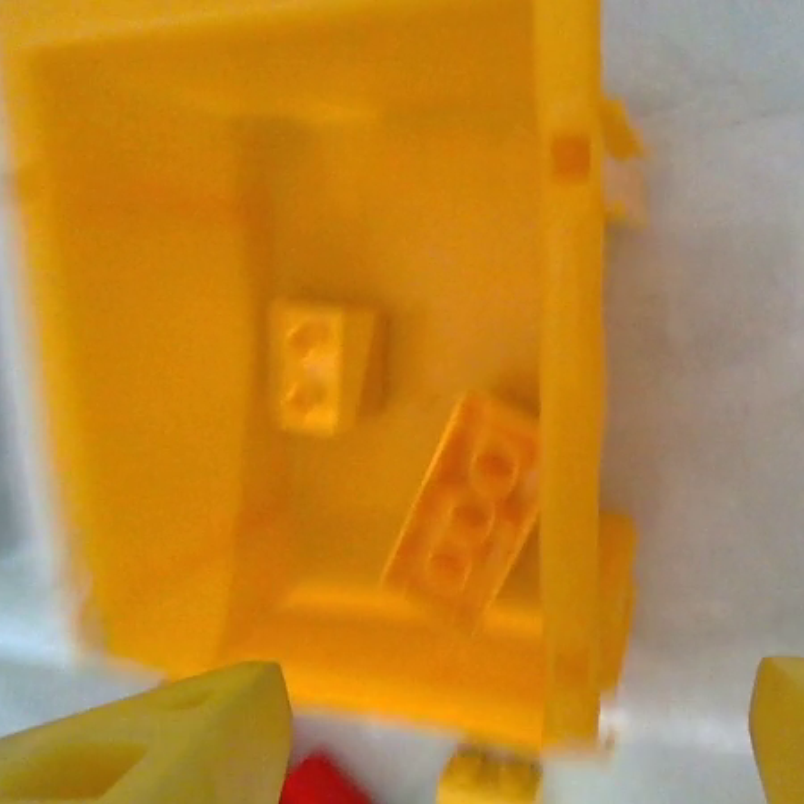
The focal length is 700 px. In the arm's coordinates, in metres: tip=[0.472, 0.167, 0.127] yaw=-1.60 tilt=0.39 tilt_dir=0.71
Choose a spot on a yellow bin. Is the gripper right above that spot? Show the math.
Yellow bin: pixel (226, 159)
Going straight down, the gripper lands at: (565, 599)
Gap right in the image ≈ -0.098 m
Gap up in the image ≈ 0.090 m
Image right, in the arm's axes = (cos(yaw), sin(yaw)) = (cos(-1.60), sin(-1.60)) = (-0.029, -1.000)
Image up, in the arm's axes = (-sin(yaw), cos(yaw)) = (1.000, -0.029)
Move = gap right · image right + gap up · image up = -0.098 · (-0.029, -1.000) + 0.090 · (1.000, -0.029) = (0.093, 0.095) m
New position = tip + move = (0.472, 0.167) + (0.093, 0.095) = (0.565, 0.262) m
Length of the move = √(0.093² + 0.095²) = 0.133 m
Lined up (within 0.02 m)? 0.133 ≥ 0.02, so no
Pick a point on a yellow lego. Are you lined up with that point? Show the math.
Yellow lego: pixel (488, 794)
Going straight down, the gripper lands at: (565, 599)
Gap right in the image ≈ -0.038 m
Gap up in the image ≈ -0.097 m
Image right, in the arm's axes = (cos(yaw), sin(yaw)) = (cos(-1.60), sin(-1.60)) = (-0.029, -1.000)
Image up, in the arm's axes = (-sin(yaw), cos(yaw)) = (1.000, -0.029)
Move = gap right · image right + gap up · image up = -0.038 · (-0.029, -1.000) + (-0.097) · (1.000, -0.029) = (-0.096, 0.041) m
New position = tip + move = (0.472, 0.167) + (-0.096, 0.041) = (0.376, 0.208) m
Length of the move = √((-0.096)² + 0.041²) = 0.104 m
Lined up (within 0.02 m)? 0.104 ≥ 0.02, so no
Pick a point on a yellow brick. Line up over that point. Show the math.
Yellow brick: pixel (326, 343)
Going straight down, the gripper lands at: (565, 599)
Gap right in the image ≈ -0.071 m
Gap up in the image ≈ 0.043 m
Image right, in the arm's axes = (cos(yaw), sin(yaw)) = (cos(-1.60), sin(-1.60)) = (-0.029, -1.000)
Image up, in the arm's axes = (-sin(yaw), cos(yaw)) = (1.000, -0.029)
Move = gap right · image right + gap up · image up = -0.071 · (-0.029, -1.000) + 0.043 · (1.000, -0.029) = (0.045, 0.070) m
New position = tip + move = (0.472, 0.167) + (0.045, 0.070) = (0.517, 0.237) m
Length of the move = √(0.045² + 0.070²) = 0.083 m
Lined up before moving (within 0.02 m)? 0.083 ≥ 0.02, so no
